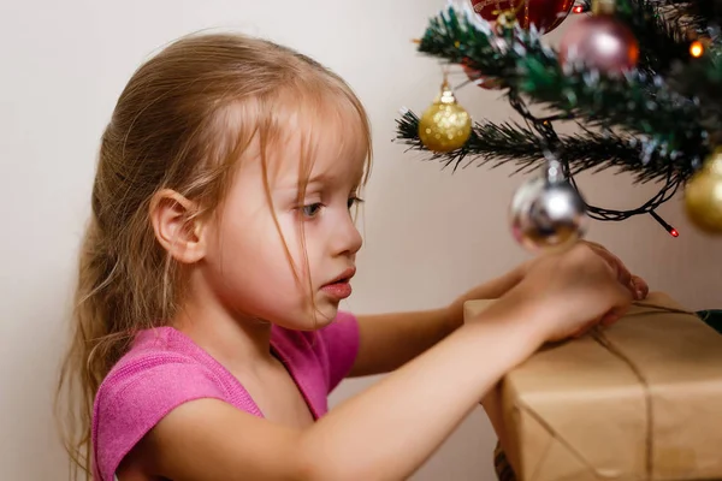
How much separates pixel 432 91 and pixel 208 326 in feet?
1.36

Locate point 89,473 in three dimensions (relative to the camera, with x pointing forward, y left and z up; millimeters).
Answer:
(839, 298, -255)

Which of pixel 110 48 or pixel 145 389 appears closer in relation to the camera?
pixel 145 389

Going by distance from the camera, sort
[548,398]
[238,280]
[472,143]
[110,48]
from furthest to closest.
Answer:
[110,48]
[238,280]
[472,143]
[548,398]

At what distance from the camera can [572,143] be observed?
53 centimetres

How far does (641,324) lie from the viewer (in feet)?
1.82

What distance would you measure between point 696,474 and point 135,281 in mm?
511

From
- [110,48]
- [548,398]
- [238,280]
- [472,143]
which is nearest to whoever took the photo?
[548,398]

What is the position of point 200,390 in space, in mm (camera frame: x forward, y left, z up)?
(620, 130, -121)

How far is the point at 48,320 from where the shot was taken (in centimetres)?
100

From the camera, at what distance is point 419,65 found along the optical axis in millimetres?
942

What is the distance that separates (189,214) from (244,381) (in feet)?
0.57

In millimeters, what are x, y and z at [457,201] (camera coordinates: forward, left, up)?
(977, -124, 50)

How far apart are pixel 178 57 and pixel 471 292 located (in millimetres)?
391

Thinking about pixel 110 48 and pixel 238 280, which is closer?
pixel 238 280

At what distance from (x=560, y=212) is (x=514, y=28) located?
13 cm

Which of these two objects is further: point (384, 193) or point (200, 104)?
point (384, 193)

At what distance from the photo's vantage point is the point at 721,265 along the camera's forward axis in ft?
3.06

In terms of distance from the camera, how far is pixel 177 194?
69 cm

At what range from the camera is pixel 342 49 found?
945 mm

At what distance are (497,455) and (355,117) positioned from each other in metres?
0.33

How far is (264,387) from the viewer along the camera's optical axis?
77cm

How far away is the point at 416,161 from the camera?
97cm
